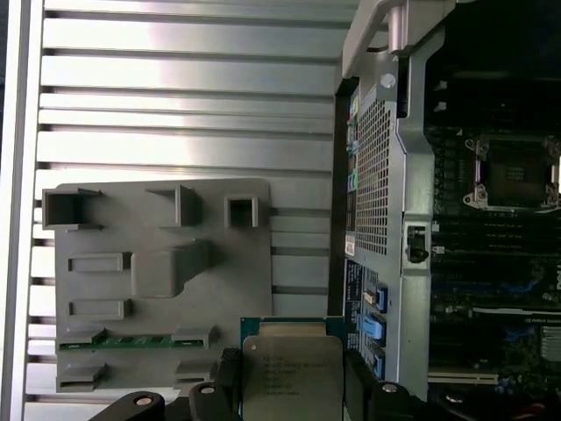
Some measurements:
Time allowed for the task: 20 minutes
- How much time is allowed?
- The time allowed is 20 minutes.
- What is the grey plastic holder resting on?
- A ridged metal surface
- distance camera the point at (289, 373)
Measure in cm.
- roughly 13.9 cm
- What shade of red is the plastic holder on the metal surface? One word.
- Grey
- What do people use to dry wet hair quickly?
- A hair dryer
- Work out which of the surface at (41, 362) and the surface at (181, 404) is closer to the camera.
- the surface at (181, 404)
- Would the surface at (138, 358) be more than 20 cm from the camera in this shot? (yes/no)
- yes
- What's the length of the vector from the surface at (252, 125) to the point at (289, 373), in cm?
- roughly 27.0 cm
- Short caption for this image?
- Robot gripper holding a processor chip near a computer
